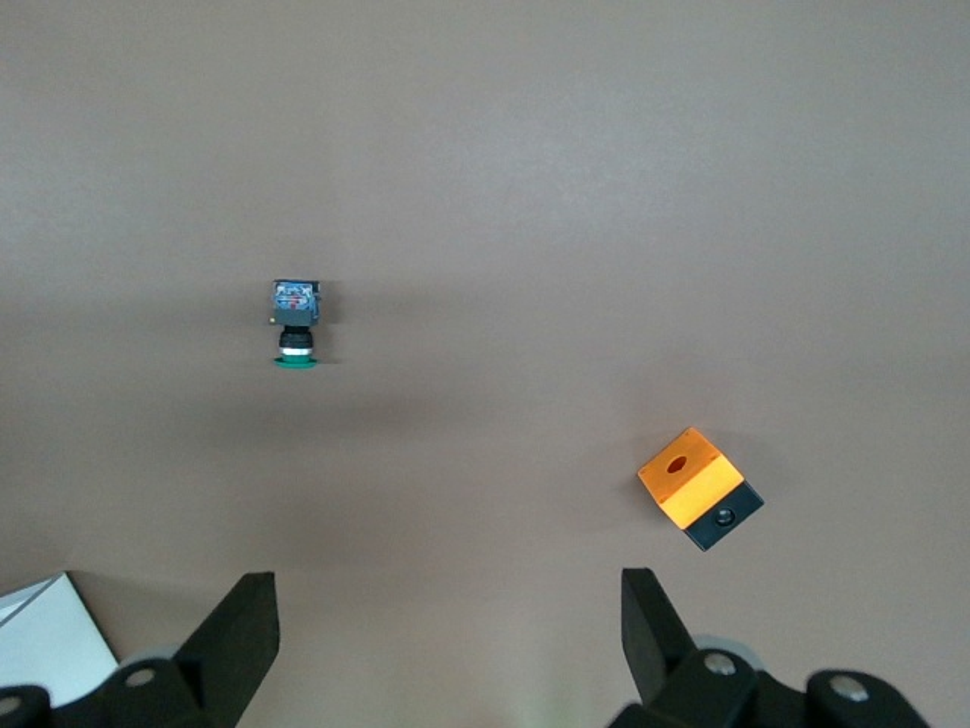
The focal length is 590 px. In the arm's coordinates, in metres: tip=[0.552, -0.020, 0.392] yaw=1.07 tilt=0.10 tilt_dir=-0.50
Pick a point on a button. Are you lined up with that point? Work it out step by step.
Button: at (296, 320)
Spot straight below the gripper: (472, 339)
Gap right in the image: about -0.154 m
Gap up in the image: about 0.023 m
Image right, in the arm's axes = (cos(yaw), sin(yaw)) = (cos(1.07), sin(1.07)) = (0.480, 0.877)
Image up, in the arm's axes = (-sin(yaw), cos(yaw)) = (-0.877, 0.480)
Move = gap right * image right + gap up * image up = -0.154 * (0.480, 0.877) + 0.023 * (-0.877, 0.480) = (-0.094, -0.124) m
Target = tip + move = (0.552, -0.020) + (-0.094, -0.124) = (0.458, -0.144) m
Length of the move = sqrt((-0.094)^2 + (-0.124)^2) = 0.156 m
Lined up (within 0.02 m)? 0.156 >= 0.02, so no
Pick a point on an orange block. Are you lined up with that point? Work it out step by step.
Orange block: at (696, 483)
Spot straight below the gripper: (472, 339)
Gap right in the image: about 0.195 m
Gap up in the image: about -0.118 m
Image right, in the arm's axes = (cos(yaw), sin(yaw)) = (cos(1.07), sin(1.07)) = (0.480, 0.877)
Image up, in the arm's axes = (-sin(yaw), cos(yaw)) = (-0.877, 0.480)
Move = gap right * image right + gap up * image up = 0.195 * (0.480, 0.877) + (-0.118) * (-0.877, 0.480) = (0.197, 0.114) m
Target = tip + move = (0.552, -0.020) + (0.197, 0.114) = (0.749, 0.094) m
Length of the move = sqrt(0.197^2 + 0.114^2) = 0.228 m
Lined up (within 0.02 m)? 0.228 >= 0.02, so no
